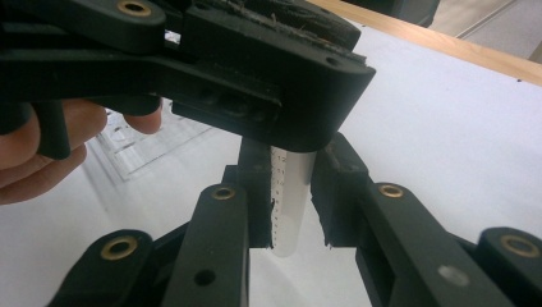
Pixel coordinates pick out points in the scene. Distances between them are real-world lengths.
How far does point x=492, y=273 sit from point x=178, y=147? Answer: about 22.7 cm
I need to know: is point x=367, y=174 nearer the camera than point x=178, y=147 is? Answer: yes
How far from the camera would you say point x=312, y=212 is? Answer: about 19.8 cm
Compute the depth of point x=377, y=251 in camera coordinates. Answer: about 7.1 cm
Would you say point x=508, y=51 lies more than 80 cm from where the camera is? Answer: yes
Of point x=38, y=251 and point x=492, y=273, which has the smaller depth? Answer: point x=492, y=273
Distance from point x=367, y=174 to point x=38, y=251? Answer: about 21.7 cm
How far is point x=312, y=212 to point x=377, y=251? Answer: about 12.8 cm
